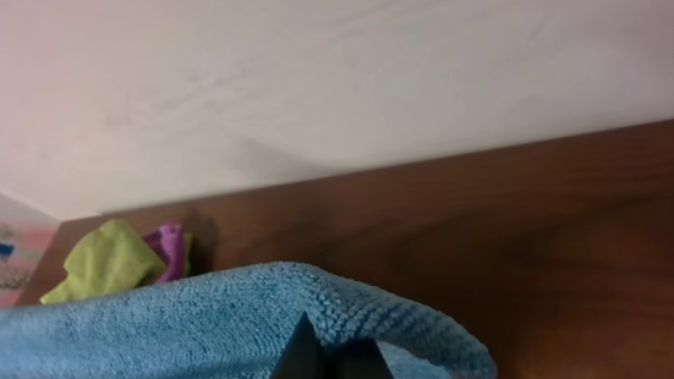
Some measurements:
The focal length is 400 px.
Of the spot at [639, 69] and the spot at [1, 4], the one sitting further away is the spot at [1, 4].
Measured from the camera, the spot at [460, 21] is 31.1 centimeters away.
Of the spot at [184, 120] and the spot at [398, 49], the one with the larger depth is the spot at [184, 120].
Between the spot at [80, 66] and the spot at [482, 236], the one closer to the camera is the spot at [482, 236].
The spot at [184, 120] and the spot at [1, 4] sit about 22.5 centimeters from each other.
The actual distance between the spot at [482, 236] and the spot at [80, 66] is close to 50.3 centimeters.
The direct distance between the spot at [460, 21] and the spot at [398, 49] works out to 5.6 centimeters.
